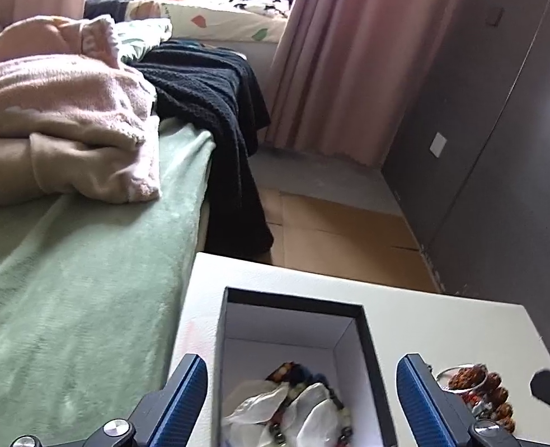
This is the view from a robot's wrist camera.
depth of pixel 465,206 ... 105 cm.
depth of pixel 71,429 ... 17 cm.
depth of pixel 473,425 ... 7 cm.
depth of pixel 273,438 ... 19 cm.
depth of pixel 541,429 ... 23 cm.
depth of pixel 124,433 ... 7 cm.
